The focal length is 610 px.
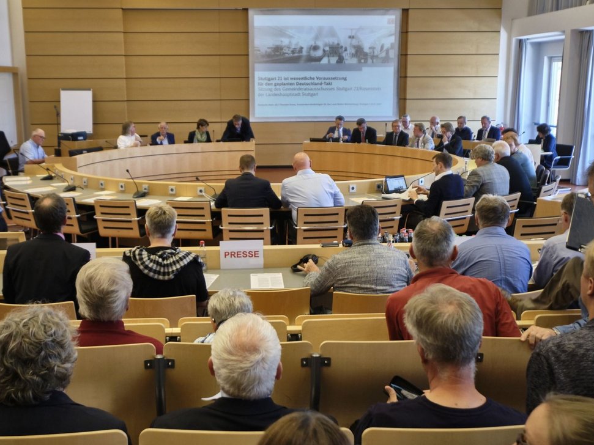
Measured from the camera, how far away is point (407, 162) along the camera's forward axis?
10.2 metres

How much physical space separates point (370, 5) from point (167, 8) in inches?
166

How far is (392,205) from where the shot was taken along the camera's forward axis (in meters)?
6.33

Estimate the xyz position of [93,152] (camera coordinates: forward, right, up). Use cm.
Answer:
(932, -312, 107)

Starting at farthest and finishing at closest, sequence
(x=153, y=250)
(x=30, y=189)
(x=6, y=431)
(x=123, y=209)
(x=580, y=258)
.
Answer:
(x=30, y=189) > (x=123, y=209) > (x=153, y=250) > (x=580, y=258) > (x=6, y=431)

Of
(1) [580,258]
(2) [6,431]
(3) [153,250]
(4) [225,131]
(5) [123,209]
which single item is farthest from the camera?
(4) [225,131]

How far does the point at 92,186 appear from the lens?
7.64 metres

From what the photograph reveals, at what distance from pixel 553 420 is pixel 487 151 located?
19.5 ft

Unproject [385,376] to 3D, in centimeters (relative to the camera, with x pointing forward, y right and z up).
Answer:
(232, 33, -58)

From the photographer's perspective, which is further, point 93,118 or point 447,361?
point 93,118

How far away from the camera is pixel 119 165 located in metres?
9.84

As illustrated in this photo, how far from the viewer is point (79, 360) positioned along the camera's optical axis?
222 cm

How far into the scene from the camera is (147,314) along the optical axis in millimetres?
3254

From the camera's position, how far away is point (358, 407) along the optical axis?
2.38 meters

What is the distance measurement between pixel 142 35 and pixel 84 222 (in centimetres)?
718

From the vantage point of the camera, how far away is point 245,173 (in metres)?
6.37

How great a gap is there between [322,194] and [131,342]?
409 cm

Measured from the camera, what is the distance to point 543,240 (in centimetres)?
465

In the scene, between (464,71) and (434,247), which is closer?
(434,247)

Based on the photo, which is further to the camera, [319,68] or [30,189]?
[319,68]

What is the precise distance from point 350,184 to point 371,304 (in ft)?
13.9

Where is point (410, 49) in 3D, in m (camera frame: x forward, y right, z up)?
(13.12, 2.39, 3.66)

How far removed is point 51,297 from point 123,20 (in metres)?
10.5
